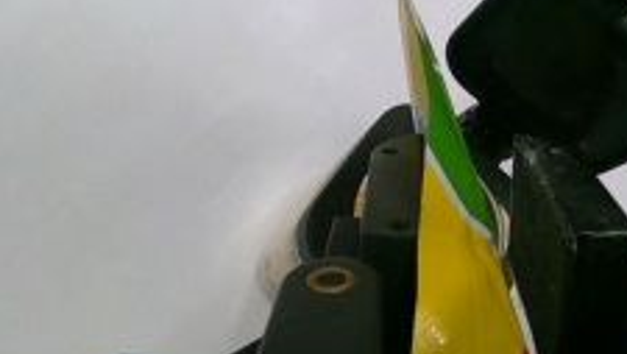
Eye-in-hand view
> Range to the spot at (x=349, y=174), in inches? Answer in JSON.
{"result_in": 8.0}
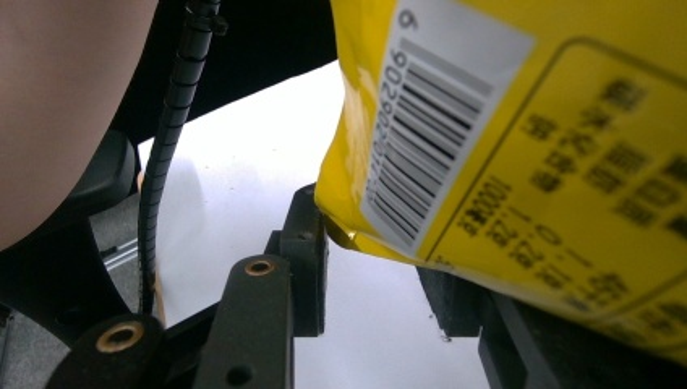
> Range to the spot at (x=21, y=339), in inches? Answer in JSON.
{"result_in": 40.3}
